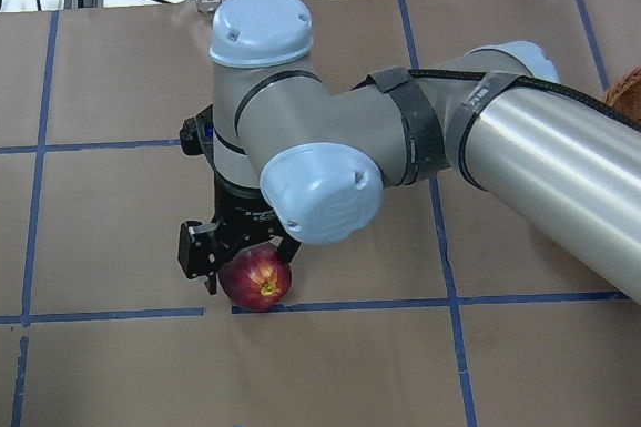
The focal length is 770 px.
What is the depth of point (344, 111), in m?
0.54
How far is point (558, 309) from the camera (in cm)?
86.5
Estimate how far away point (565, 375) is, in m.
0.83
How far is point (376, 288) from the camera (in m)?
0.89
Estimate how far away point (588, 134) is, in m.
0.43
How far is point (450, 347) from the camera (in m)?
0.85
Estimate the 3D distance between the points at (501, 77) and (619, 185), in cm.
14.9
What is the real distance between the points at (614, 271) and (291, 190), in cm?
20.7
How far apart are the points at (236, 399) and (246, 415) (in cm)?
2.0
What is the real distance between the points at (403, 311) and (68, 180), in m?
0.44
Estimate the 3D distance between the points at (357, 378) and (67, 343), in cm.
32.6
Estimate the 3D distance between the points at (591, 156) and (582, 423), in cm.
46.4
